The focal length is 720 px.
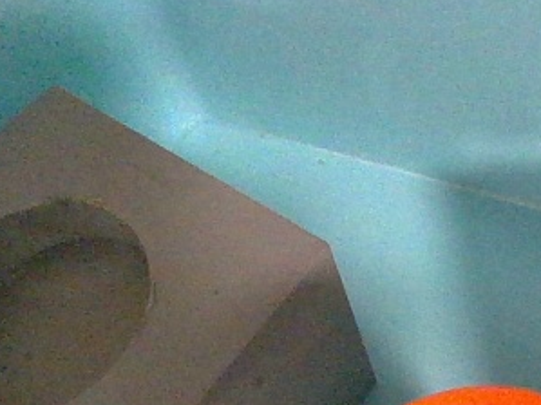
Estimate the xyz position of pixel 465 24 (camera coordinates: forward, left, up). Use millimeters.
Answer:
(187, -51, 46)

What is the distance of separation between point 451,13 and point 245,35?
7.0cm

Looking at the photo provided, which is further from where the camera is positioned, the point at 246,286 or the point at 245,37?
the point at 245,37

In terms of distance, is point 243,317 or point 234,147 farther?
point 234,147

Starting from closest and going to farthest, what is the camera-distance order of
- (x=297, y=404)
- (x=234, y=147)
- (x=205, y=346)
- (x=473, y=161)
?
(x=205, y=346)
(x=297, y=404)
(x=473, y=161)
(x=234, y=147)

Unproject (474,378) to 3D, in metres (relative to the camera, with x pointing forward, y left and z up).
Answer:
(0.205, -0.061, -0.052)

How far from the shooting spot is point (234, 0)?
0.22m

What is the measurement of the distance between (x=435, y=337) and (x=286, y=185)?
77 mm

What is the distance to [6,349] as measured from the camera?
0.15 metres

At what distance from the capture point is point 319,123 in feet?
0.82

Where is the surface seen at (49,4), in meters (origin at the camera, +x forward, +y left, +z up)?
(0.210, 0.057, 0.052)

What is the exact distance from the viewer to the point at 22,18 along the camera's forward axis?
204 mm

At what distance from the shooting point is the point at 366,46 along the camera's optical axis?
0.21 meters

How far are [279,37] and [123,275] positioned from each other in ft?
0.33

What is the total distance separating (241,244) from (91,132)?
0.05 meters

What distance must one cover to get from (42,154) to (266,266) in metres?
0.06

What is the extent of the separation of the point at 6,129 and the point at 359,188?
0.378 ft

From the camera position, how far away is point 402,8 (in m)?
0.19

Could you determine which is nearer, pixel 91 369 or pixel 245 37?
pixel 91 369

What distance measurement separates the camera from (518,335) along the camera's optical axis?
0.21 metres

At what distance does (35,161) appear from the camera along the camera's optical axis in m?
0.17

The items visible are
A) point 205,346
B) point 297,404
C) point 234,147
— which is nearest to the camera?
point 205,346

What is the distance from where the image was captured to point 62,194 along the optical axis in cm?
16.3
